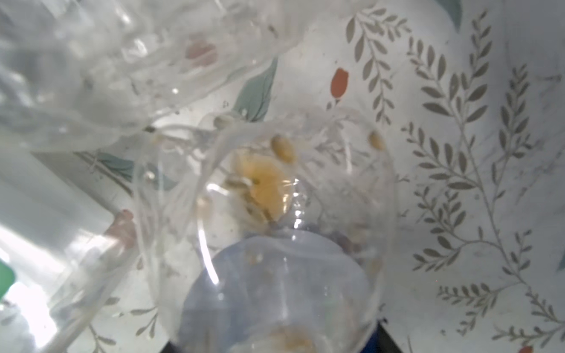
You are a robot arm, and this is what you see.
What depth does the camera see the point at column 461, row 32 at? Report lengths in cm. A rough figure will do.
10 centimeters.
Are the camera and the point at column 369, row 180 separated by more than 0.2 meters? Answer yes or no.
No.
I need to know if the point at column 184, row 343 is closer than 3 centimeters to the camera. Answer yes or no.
No.
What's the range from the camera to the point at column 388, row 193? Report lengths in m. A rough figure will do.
0.12 meters.
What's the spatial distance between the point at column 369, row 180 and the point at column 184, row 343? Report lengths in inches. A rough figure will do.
3 inches.
